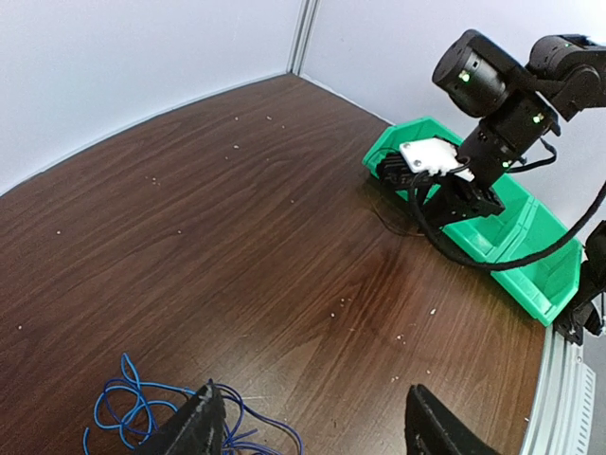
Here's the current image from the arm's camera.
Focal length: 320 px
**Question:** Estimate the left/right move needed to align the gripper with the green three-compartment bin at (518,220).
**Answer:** Right: 28.3 centimetres

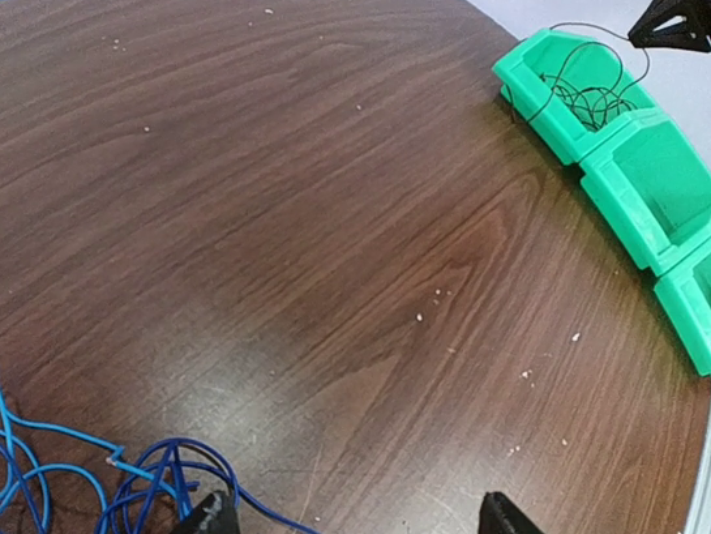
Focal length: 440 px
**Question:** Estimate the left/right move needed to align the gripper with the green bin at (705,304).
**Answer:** Right: 29.3 centimetres

